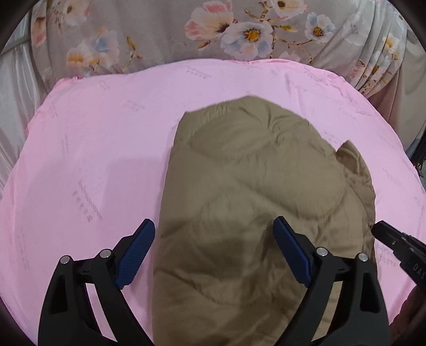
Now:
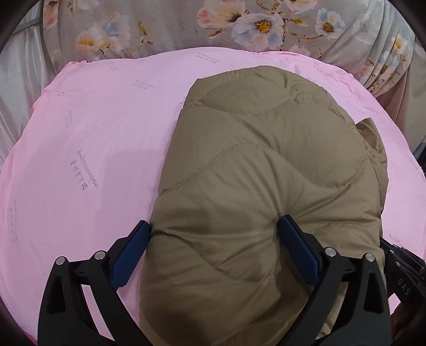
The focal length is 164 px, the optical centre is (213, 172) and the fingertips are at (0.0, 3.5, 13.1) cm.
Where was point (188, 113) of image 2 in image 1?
[177, 156]
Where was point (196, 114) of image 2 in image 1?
[185, 159]
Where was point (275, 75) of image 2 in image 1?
[260, 110]
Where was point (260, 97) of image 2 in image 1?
[243, 140]
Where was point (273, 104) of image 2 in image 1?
[255, 148]
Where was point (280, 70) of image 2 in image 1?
[265, 102]
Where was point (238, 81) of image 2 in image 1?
[225, 118]
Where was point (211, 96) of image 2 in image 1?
[199, 138]
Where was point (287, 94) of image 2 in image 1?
[269, 136]
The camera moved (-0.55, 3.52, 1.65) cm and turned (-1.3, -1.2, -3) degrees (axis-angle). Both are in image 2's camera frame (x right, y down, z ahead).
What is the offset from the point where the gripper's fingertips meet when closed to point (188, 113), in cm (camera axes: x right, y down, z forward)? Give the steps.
Match in image 1: (177, 156)
Lens distortion: small
With the camera's turn undone = (177, 156) rotated by (1.3, 1.2, 3) degrees = (181, 151)
Disparity in y = 151 - 113 = 38 px
Pixels from centre = 151 - 172 = -21 px
Depth = (focal length × move down - pixels from centre × move ahead) / disparity = (164 × 3.52 - (-21) × 1.65) / 38 = (577.28 - (-34.65)) / 38 = 611.93 / 38 = 16.1 cm
Right of the camera ≈ -2.6 cm
Down from the camera ≈ -6.2 cm
Offset = (right, down, depth) - fingertips = (-2.6, -6.2, 16.1) - (0.0, 3.5, 13.1) = (-2.6, -9.7, 3.0) cm
Between the fingers? no
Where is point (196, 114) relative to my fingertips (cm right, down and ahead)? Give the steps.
Match in image 1: (185, 159)
Lens distortion: small
With the camera's turn undone = (185, 159) rotated by (1.3, 1.2, 3) degrees = (189, 154)
Disparity in y = 154 - 114 = 40 px
Pixels from centre = 154 - 172 = -18 px
Depth = (focal length × move down - pixels from centre × move ahead) / disparity = (164 × 3.52 - (-18) × 1.65) / 40 = (577.28 - (-29.7)) / 40 = 606.98 / 40 = 15.2 cm
Right of the camera ≈ -1.6 cm
Down from the camera ≈ -5.7 cm
Offset = (right, down, depth) - fingertips = (-1.6, -5.7, 15.2) - (0.0, 3.5, 13.1) = (-1.6, -9.2, 2.1) cm
Between the fingers? no
